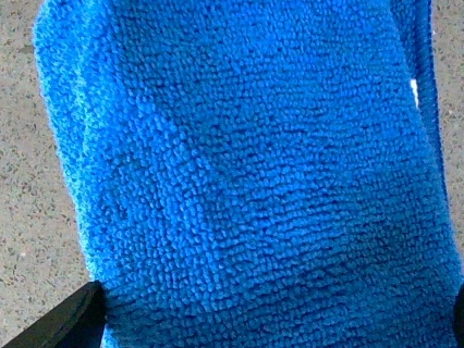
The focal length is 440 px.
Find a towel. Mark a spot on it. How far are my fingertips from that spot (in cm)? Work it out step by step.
Where the fingertips would meet: pixel (274, 300), depth ≈ 10.2 cm
Towel: pixel (258, 191), depth ≈ 9.4 cm
Ahead = object depth - fingertip depth = 9.4 - 10.2 = -0.8 cm
Right of the fingertips ≈ -0.4 cm
Down from the fingertips ≈ -2.5 cm
Distance = sqrt(ahead^2 + right^2 + down^2) = sqrt((-0.8)^2 + (-0.4)^2 + (-2.5)^2) = 2.7 cm
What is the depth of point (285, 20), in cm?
10.7
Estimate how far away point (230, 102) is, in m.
0.10
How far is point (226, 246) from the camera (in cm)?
8.9
